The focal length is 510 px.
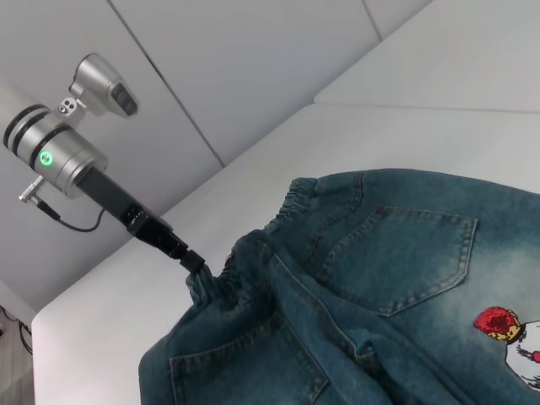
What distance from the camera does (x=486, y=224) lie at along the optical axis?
407mm

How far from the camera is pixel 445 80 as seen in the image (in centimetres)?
69.2

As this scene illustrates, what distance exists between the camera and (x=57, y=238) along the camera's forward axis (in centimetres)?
83.7

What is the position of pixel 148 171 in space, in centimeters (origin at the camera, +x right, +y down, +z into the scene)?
(-21.1, -5.4, 85.3)

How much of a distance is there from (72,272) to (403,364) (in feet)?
2.249

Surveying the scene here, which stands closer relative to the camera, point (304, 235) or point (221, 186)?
point (304, 235)

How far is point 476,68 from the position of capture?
668 mm

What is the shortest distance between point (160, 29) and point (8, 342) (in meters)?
2.641

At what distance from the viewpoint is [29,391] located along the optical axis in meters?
2.259

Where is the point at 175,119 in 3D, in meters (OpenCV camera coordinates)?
(-0.166, -0.140, 0.847)

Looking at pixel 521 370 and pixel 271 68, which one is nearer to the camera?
pixel 521 370

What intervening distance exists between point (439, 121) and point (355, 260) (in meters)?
0.243

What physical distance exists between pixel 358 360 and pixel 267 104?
64.1 centimetres

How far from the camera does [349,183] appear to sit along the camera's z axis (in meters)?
0.536

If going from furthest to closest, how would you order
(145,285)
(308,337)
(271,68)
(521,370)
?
(271,68) → (145,285) → (308,337) → (521,370)

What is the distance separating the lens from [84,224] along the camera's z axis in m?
0.848

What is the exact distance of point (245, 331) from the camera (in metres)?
0.464

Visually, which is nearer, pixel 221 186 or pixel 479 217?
pixel 479 217

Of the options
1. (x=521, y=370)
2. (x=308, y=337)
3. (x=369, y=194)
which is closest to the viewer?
(x=521, y=370)

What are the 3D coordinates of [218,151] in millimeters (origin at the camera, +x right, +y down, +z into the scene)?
(-99, -92, 897)

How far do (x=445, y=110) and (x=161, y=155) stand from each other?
0.460 metres

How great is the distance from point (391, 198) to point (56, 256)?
59.4 centimetres

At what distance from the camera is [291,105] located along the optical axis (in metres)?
0.935
